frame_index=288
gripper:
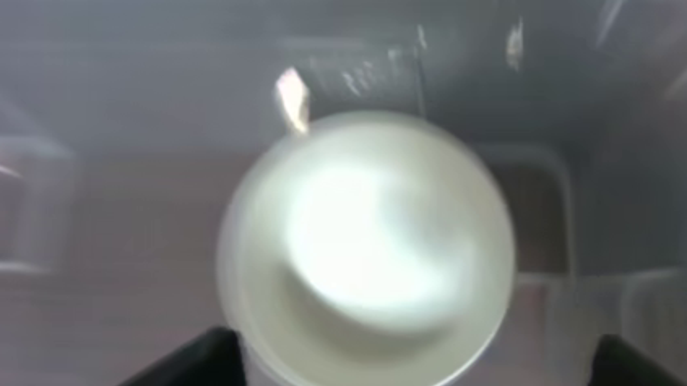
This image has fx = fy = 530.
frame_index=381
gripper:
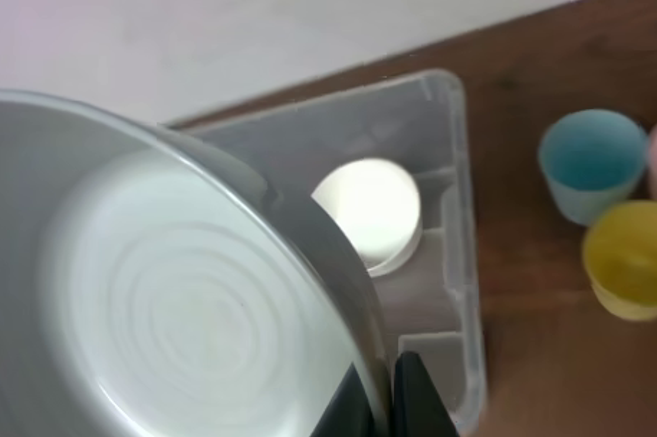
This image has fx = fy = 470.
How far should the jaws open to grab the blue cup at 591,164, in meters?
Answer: Around 0.079m, I'd say.
